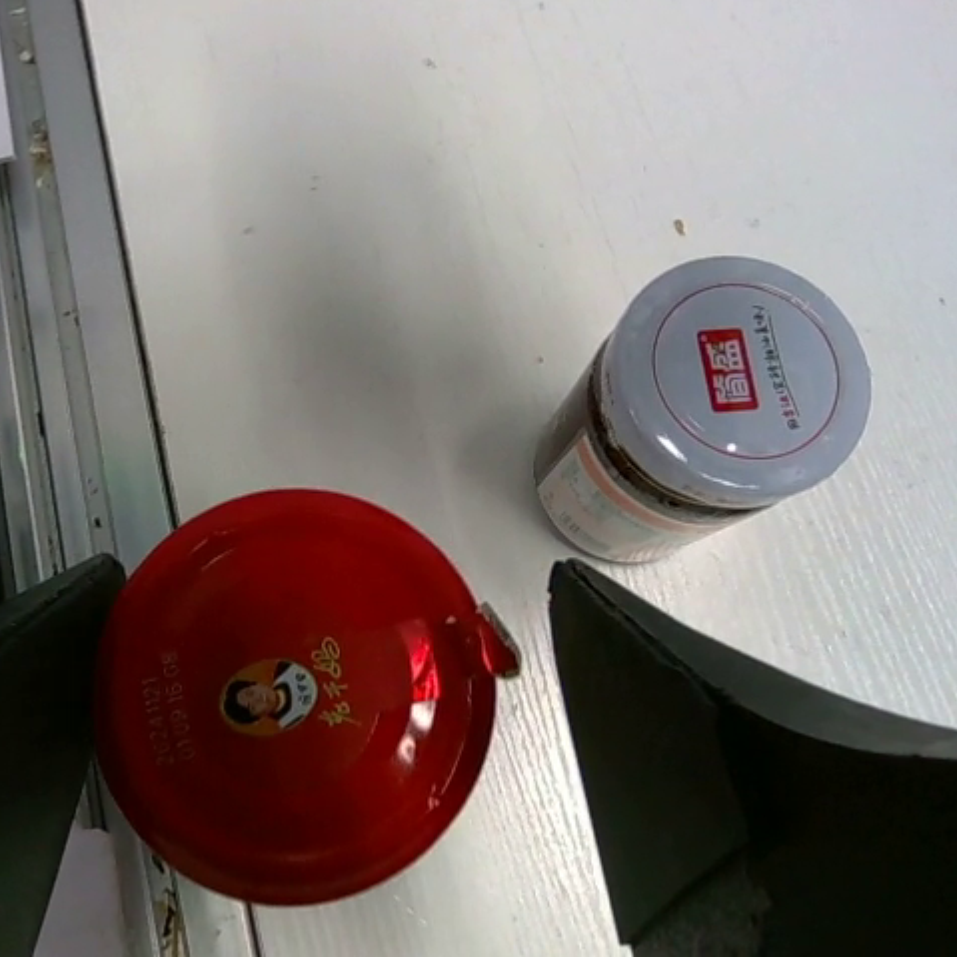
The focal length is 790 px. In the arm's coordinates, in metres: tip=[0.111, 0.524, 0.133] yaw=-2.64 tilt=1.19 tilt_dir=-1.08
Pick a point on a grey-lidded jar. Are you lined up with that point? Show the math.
Grey-lidded jar: at (710, 408)
Going straight down, the gripper lands at: (336, 576)
Error right in the image: about 0.085 m
Error up in the image: about 0.042 m
Image right, in the arm's axes = (cos(yaw), sin(yaw)) = (cos(-2.64), sin(-2.64)) = (-0.877, -0.481)
Image up, in the arm's axes = (-sin(yaw), cos(yaw)) = (0.481, -0.877)
Move = error right * image right + error up * image up = 0.085 * (-0.877, -0.481) + 0.042 * (0.481, -0.877) = (-0.054, -0.078) m
Target = tip + move = (0.111, 0.524) + (-0.054, -0.078) = (0.057, 0.446) m
Length of the move = sqrt((-0.054)^2 + (-0.078)^2) = 0.095 m
Lined up (within 0.02 m)? 0.095 >= 0.02, so no
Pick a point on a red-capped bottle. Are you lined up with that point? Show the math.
Red-capped bottle: at (294, 694)
Going straight down, the gripper lands at: (336, 576)
Error right in the image: about -0.006 m
Error up in the image: about -0.023 m
Image right, in the arm's axes = (cos(yaw), sin(yaw)) = (cos(-2.64), sin(-2.64)) = (-0.877, -0.481)
Image up, in the arm's axes = (-sin(yaw), cos(yaw)) = (0.481, -0.877)
Move = error right * image right + error up * image up = -0.006 * (-0.877, -0.481) + (-0.023) * (0.481, -0.877) = (-0.006, 0.023) m
Target = tip + move = (0.111, 0.524) + (-0.006, 0.023) = (0.105, 0.547) m
Length of the move = sqrt((-0.006)^2 + 0.023^2) = 0.024 m
Lined up (within 0.02 m)? 0.024 >= 0.02, so no
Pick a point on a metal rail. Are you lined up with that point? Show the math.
Metal rail: at (80, 338)
Going straight down, the gripper lands at: (336, 576)
Error right in the image: about -0.102 m
Error up in the image: about 0.114 m
Image right, in the arm's axes = (cos(yaw), sin(yaw)) = (cos(-2.64), sin(-2.64)) = (-0.877, -0.481)
Image up, in the arm's axes = (-sin(yaw), cos(yaw)) = (0.481, -0.877)
Move = error right * image right + error up * image up = -0.102 * (-0.877, -0.481) + 0.114 * (0.481, -0.877) = (0.144, -0.051) m
Target = tip + move = (0.111, 0.524) + (0.144, -0.051) = (0.255, 0.473) m
Length of the move = sqrt(0.144^2 + (-0.051)^2) = 0.153 m
Lined up (within 0.02 m)? 0.153 >= 0.02, so no
